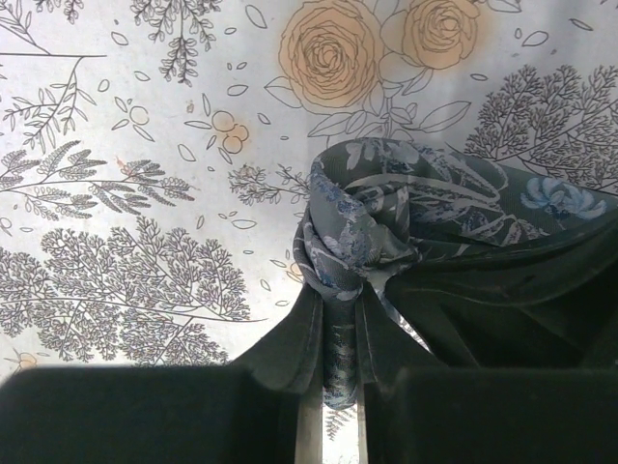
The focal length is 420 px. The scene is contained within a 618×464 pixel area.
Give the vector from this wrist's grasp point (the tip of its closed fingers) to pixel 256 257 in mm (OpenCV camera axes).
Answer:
(-37, -8, 49)

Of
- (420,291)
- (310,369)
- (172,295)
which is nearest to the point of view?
(310,369)

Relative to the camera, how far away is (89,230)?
8.28 inches

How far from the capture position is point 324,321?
123mm

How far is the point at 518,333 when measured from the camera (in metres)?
0.10

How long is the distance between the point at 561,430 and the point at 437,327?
0.357 ft

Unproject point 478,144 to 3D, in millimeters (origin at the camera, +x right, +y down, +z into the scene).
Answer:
(66, -34, 157)

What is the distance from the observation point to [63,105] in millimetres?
187

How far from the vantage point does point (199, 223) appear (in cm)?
19.6

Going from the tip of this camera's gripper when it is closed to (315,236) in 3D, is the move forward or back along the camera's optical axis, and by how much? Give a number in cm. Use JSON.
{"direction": "back", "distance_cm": 2.3}

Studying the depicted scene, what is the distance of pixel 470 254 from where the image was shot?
145 mm

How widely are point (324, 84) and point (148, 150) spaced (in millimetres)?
83

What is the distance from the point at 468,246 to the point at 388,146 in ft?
0.17

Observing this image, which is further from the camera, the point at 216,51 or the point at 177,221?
the point at 177,221

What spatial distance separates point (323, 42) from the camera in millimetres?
155

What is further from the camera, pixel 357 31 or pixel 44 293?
pixel 44 293

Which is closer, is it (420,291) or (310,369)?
(310,369)

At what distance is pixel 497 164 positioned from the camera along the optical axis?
0.515 feet

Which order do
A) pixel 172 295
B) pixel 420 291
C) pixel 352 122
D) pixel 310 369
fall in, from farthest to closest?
pixel 172 295
pixel 352 122
pixel 420 291
pixel 310 369

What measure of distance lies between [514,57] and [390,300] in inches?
3.85

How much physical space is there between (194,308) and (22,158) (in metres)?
0.10

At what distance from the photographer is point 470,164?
15.6cm

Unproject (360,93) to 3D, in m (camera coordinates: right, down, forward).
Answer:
(0.020, -0.053, 0.159)

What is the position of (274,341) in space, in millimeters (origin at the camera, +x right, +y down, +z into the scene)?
(-7, 24, 91)

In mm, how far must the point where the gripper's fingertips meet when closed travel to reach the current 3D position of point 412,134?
66

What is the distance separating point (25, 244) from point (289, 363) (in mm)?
201

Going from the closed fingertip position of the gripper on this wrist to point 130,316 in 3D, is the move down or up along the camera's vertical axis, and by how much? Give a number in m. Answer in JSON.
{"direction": "down", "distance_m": 0.024}
